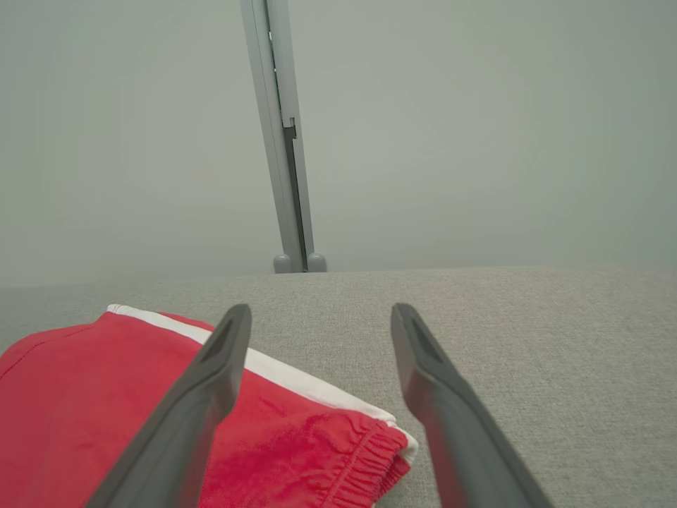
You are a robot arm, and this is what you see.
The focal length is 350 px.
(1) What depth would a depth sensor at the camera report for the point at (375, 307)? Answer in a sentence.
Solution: The point at (375, 307) has a depth from the camera of 33.0 cm.
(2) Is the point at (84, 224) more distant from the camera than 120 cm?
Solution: nope
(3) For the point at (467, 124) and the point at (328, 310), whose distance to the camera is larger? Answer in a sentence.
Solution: For the point at (467, 124) versus the point at (328, 310), the deeper object is the point at (467, 124).
